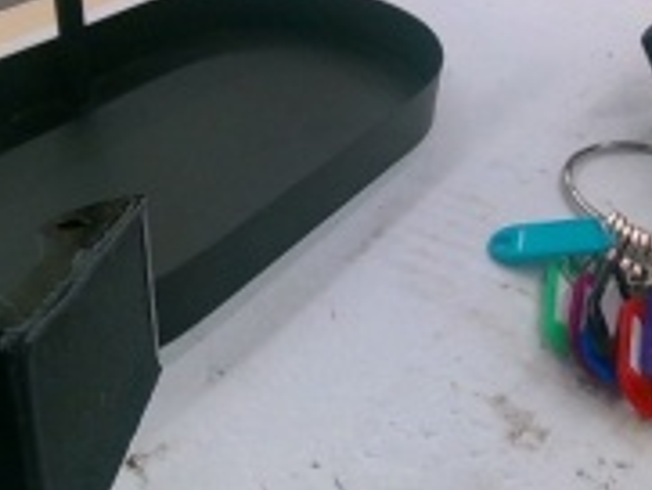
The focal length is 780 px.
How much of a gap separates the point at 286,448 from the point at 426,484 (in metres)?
0.04

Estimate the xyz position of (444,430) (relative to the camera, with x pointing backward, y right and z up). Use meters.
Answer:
(-0.239, 0.036, -0.057)

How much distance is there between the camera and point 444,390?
25.1cm

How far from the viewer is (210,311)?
27.0cm

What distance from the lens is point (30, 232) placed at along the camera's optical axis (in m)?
0.30

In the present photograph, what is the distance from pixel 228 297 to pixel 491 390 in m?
0.10

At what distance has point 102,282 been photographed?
8.9 cm

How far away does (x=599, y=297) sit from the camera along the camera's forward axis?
261 millimetres

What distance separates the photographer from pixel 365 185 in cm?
33.1

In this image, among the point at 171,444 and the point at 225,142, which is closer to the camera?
the point at 171,444

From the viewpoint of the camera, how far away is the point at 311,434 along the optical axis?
0.23 m

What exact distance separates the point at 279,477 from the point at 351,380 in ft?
0.14

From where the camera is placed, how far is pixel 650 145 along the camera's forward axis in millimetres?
375

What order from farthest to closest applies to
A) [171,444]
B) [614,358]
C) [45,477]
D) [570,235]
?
[570,235], [614,358], [171,444], [45,477]

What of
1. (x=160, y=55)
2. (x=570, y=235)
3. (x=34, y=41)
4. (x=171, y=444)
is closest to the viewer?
(x=171, y=444)

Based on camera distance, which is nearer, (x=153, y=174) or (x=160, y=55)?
(x=153, y=174)

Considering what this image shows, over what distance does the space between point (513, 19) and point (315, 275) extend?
0.28 meters

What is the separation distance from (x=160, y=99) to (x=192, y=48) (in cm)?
5.2

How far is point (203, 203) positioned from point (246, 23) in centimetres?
16.0

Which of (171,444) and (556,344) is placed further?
(556,344)

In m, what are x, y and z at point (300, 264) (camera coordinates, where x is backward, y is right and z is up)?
(-0.295, -0.009, -0.007)

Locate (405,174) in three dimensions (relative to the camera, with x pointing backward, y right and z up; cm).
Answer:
(-34.6, 3.5, 3.1)

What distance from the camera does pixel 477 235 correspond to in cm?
31.4
